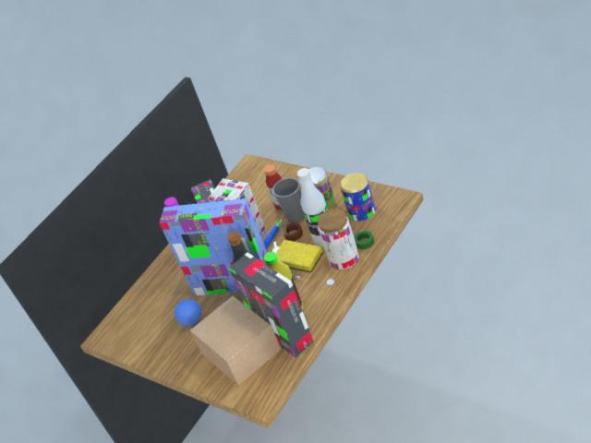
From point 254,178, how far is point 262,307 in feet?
2.12

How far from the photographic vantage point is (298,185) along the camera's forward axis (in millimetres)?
2407

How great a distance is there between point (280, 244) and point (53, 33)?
337.1 centimetres

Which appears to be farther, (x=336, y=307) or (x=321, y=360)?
(x=321, y=360)

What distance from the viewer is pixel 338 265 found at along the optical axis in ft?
7.51

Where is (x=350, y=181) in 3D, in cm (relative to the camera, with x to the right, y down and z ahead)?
(14.1, -10.3, 236.7)

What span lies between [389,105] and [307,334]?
2075mm

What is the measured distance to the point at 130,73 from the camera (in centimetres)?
476.6

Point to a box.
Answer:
(210, 242)

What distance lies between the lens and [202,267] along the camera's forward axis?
89.95 inches

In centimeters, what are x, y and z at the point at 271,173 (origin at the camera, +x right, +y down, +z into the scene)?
(-6.2, -12.6, 244.6)

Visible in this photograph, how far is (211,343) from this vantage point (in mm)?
2110

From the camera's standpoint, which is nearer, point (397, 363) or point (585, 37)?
point (397, 363)

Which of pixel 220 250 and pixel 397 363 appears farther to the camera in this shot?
pixel 397 363

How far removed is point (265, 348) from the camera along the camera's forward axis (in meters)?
2.13

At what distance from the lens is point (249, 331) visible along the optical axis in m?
2.11

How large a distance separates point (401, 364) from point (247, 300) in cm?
101.9

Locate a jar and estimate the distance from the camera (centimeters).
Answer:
[338,239], 222.5 centimeters

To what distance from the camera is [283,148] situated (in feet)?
13.11
